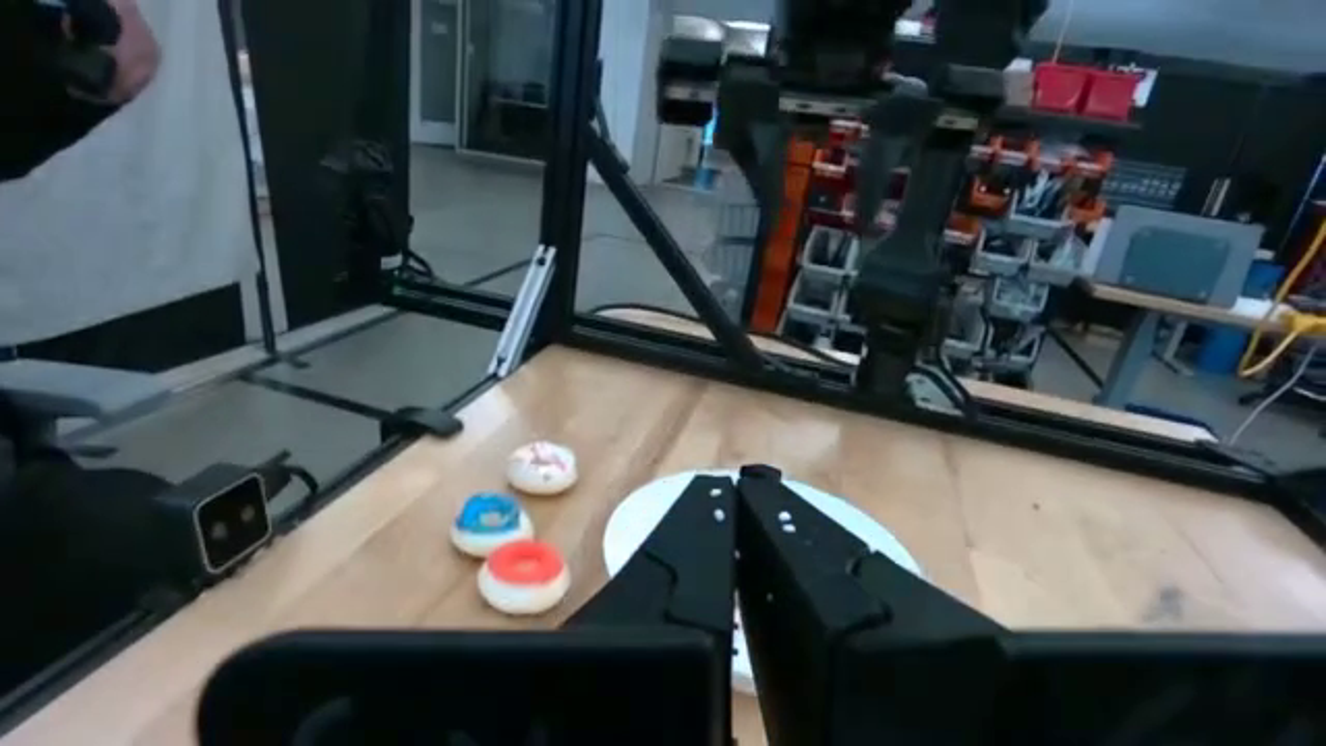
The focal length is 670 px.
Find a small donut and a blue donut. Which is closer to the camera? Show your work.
Small donut: at (523, 572), depth ~ 36.8 cm
Blue donut: at (489, 514), depth ~ 41.5 cm
Comparison: 36.8 < 41.5
Closer to the camera: small donut
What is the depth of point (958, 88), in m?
0.346
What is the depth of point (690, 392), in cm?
67.2
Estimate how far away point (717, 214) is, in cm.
269.5
